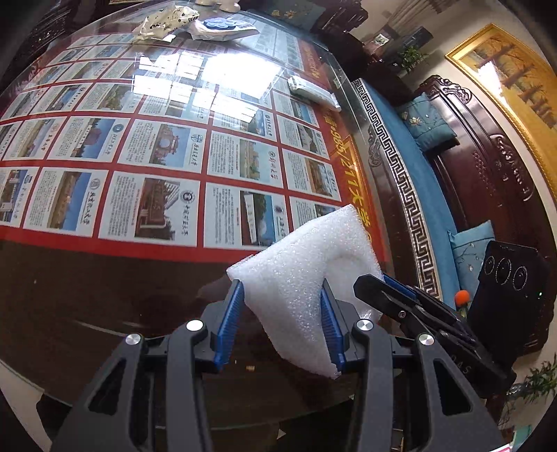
[request] Camera-to-point (x=227, y=184) range? Tell me briefly.
[reply] I'd estimate 9.1 in.
[request] Estimate, in the real 3D scene, the distance from point (x=233, y=203) to point (x=111, y=206). Tell me briefly.
[reply] Roughly 5.1 in.
[request] Point (x=185, y=106) farther than point (x=111, y=206) by? Tell me briefly.
[reply] by 3.3 in
[request] What's the 3D distance point (x=185, y=106) to point (x=227, y=184)? Tell me briefly.
[reply] Close to 5.5 in.
[request] Which is more close to camera, point (x=333, y=109) or point (x=415, y=122)? Tell me briefly.
[reply] The nearer one is point (x=333, y=109).
[request] Can you tell me which is farther away, point (x=233, y=203) or point (x=133, y=185)? Tell me briefly.
[reply] Point (x=233, y=203) is more distant.
[request] How far is it from point (x=133, y=185) over to point (x=333, y=109)? Tell me briefly.
[reply] I get 17.5 in.
